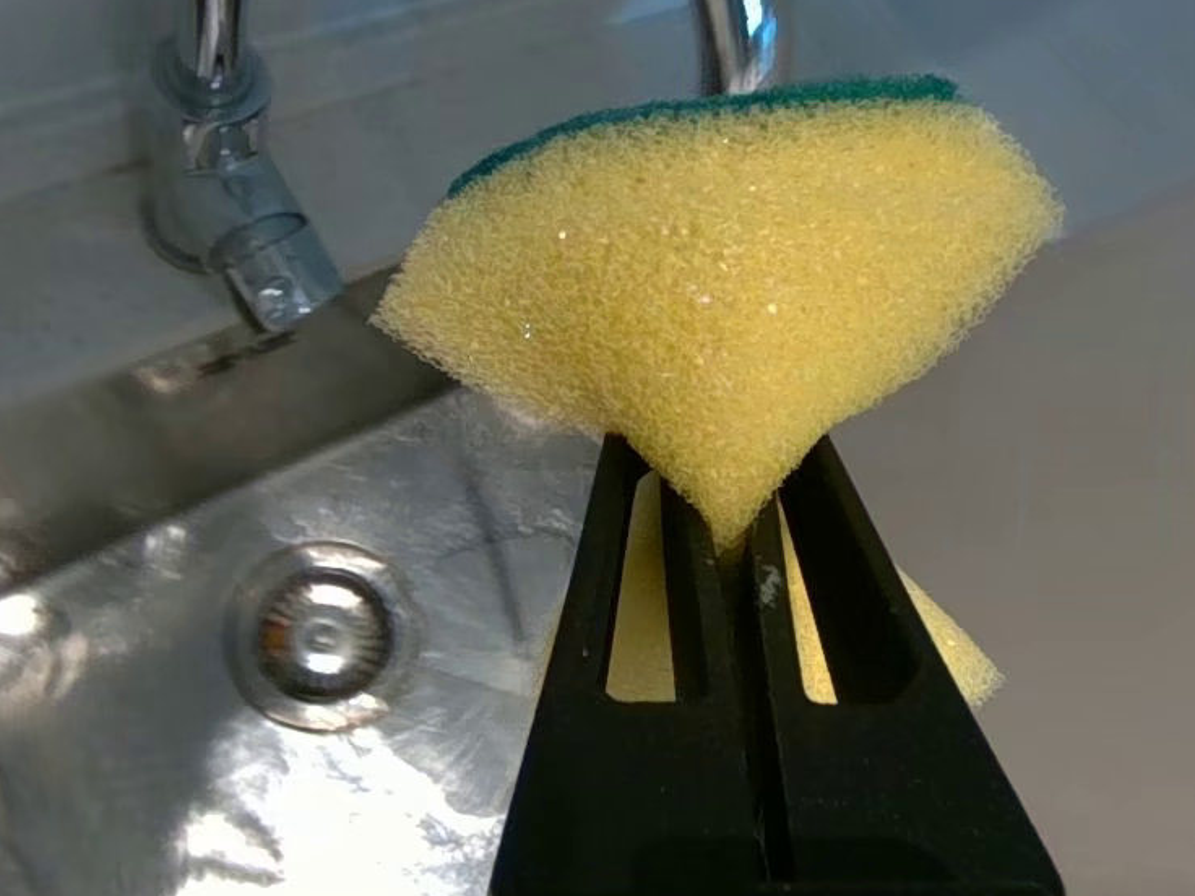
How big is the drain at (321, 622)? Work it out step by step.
Actual size ≈ 11.0 cm
Edges: (321, 542), (321, 731)
Apparent size = 731 - 542 = 189 px
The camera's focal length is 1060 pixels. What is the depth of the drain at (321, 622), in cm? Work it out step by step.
Depth = focal length * actual size / apparent size = 1060 * 11.0 / 189 = 61.7 cm
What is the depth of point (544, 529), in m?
0.697
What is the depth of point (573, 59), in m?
0.549
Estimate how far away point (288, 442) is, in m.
0.616
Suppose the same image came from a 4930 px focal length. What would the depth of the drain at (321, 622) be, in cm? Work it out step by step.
Depth = focal length * actual size / apparent size = 4930 * 11.0 / 189 = 286.9 cm
